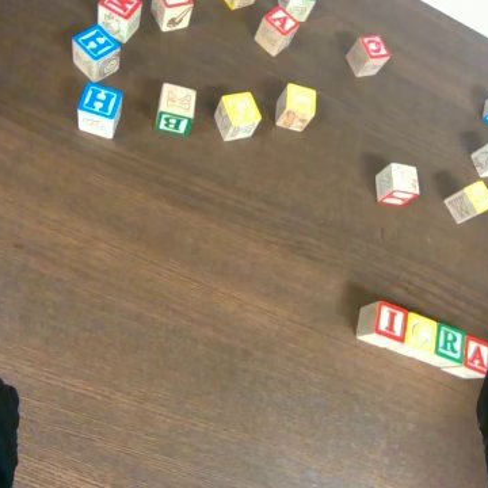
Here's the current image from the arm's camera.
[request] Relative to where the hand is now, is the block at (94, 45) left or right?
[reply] left
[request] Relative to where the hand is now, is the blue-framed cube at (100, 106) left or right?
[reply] left
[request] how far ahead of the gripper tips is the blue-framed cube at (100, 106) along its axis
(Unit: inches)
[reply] 12.0
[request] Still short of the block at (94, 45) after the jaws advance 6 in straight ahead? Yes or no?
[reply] yes
